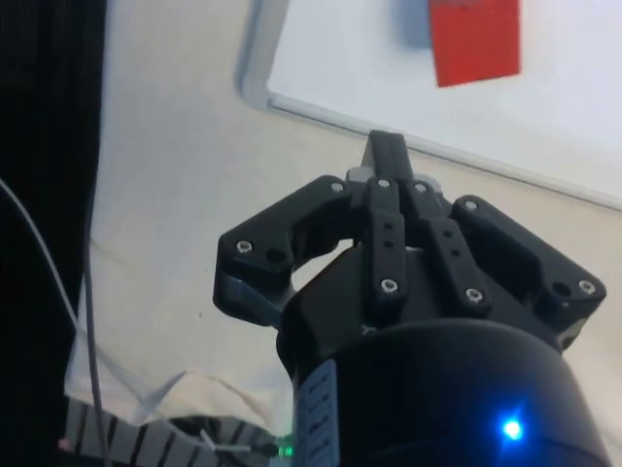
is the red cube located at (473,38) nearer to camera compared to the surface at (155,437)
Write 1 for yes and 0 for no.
1
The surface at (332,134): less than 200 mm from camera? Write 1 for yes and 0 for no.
0
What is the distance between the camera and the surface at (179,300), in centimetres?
~60.8 cm
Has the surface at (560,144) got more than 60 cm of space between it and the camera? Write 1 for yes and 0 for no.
0
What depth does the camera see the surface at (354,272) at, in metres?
~0.154 m
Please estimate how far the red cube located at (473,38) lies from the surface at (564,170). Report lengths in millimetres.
~177 mm
